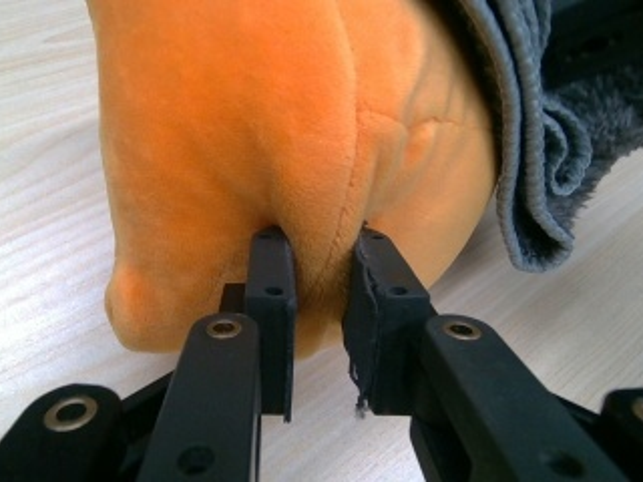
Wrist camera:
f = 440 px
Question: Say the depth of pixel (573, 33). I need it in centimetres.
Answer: About 13.3cm.

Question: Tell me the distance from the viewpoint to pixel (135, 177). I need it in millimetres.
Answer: About 93mm.

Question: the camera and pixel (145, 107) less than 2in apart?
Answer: No.

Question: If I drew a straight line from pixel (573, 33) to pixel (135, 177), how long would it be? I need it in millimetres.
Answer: About 129mm.

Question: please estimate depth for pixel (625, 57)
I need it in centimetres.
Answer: About 13.3cm.

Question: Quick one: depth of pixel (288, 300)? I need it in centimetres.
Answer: About 7.5cm.

